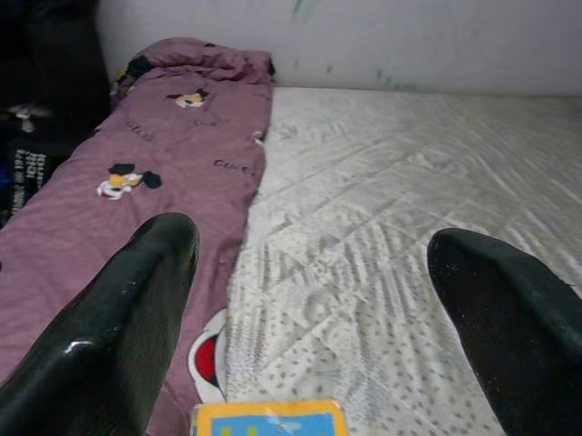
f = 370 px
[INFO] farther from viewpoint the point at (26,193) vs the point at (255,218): the point at (26,193)
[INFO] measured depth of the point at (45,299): 50.7 cm
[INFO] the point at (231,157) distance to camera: 85.0 cm
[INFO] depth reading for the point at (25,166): 103.5 cm
